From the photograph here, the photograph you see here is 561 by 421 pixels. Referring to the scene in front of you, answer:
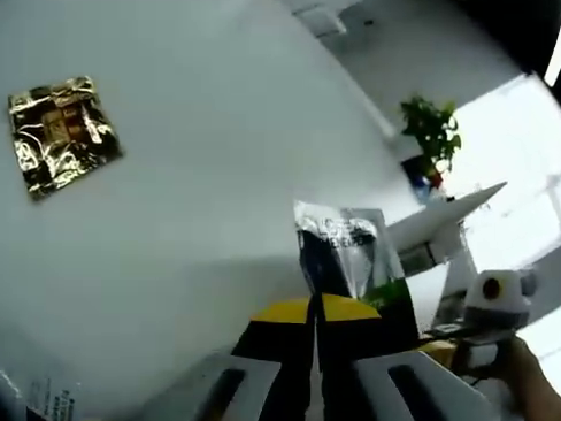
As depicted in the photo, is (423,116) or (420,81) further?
(420,81)

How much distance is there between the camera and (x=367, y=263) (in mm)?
163

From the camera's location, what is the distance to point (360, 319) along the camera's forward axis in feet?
0.271

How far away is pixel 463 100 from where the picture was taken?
5.998 feet

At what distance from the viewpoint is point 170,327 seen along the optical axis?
9.9 cm

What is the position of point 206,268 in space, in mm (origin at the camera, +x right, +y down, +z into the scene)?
(-42, 33, 129)

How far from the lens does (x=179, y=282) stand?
114mm

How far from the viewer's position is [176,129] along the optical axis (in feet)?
0.493

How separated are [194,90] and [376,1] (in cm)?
367.8

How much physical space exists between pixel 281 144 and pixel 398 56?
293.0cm

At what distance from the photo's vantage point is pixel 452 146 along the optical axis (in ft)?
2.825

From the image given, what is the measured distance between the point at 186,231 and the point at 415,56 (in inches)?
121.11

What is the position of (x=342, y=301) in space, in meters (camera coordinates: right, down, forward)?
(0.027, 0.042, 0.103)

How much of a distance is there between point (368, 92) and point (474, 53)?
1.459 meters

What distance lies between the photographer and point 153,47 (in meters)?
0.153

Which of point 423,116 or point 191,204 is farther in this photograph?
point 423,116

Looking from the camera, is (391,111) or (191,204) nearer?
(191,204)

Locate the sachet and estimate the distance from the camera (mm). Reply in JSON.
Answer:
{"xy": [344, 253], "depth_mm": 153}
